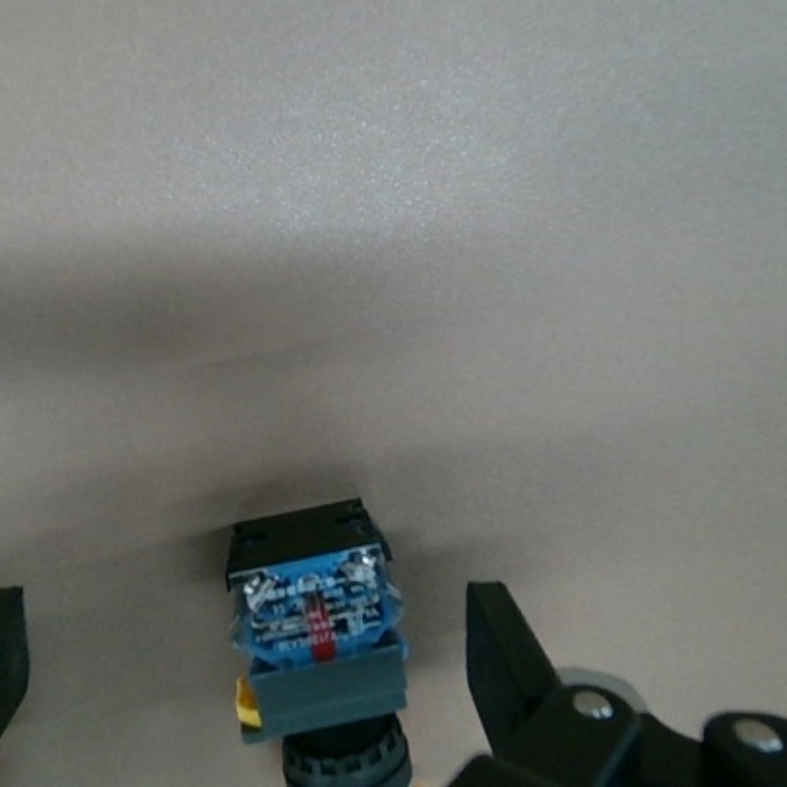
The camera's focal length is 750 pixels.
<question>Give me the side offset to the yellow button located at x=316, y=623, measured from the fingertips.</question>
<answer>Right: 1.5 cm</answer>
